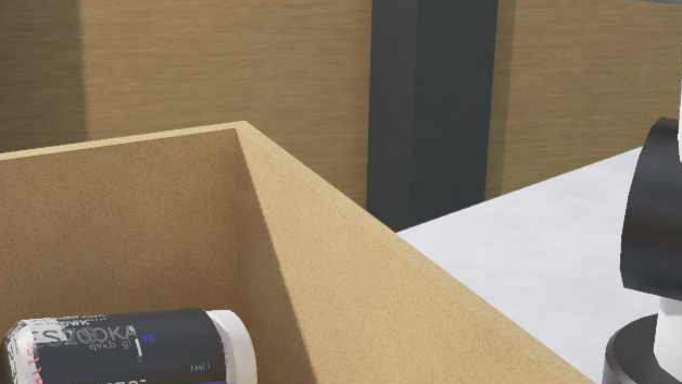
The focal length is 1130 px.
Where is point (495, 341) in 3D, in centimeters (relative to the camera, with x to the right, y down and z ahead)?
(6.1, 5.9, 44.8)

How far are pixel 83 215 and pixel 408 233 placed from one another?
37.1 centimetres

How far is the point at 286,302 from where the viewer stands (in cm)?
64.5

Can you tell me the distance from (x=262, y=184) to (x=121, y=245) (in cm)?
9.4

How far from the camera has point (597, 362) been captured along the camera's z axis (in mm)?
762

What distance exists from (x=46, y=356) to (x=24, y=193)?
0.125m

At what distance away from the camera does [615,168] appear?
111.6cm

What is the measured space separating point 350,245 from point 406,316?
5.8 cm

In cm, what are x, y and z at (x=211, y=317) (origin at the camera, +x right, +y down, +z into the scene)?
(-7.0, 6.8, 60.9)

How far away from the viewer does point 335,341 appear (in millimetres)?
591

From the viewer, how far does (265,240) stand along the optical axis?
2.163 feet

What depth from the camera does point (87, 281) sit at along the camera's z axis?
0.666 metres

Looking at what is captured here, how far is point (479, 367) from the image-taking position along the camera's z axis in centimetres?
46.3

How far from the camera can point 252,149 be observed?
656 mm

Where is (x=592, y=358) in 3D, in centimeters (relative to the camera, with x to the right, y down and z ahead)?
(17.0, 11.3, 76.7)

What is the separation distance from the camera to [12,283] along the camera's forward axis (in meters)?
0.645
